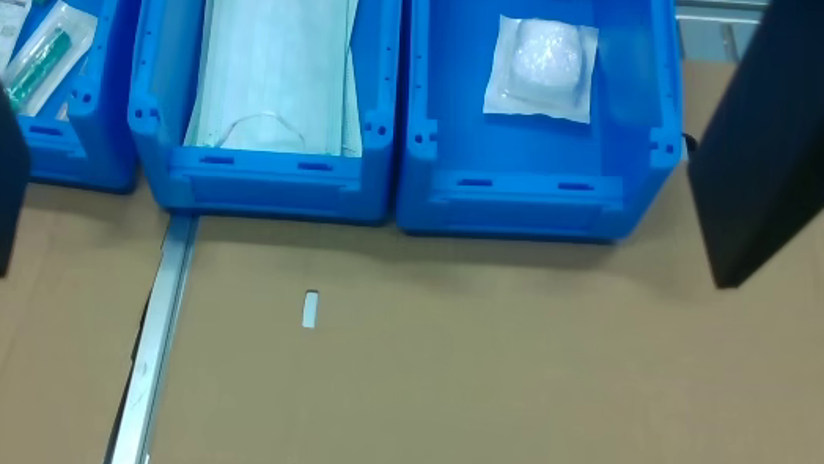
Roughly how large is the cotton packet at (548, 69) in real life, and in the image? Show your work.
Actual size ≈ 6.7 cm
Edges: (493, 63), (591, 74)
Size in the image = √((591 − 493)² + (74 − 63)²) = 99 px
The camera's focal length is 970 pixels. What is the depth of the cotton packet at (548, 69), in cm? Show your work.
Distance from the camera = focal length × actual size / size in the image = 970 × 6.7 / 99 = 65.6 cm
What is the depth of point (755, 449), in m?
0.552
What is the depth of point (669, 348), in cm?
58.7
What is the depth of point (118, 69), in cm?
57.7
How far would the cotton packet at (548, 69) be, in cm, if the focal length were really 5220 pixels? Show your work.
Distance from the camera = focal length × actual size / size in the image = 5220 × 6.7 / 99 = 353.3 cm
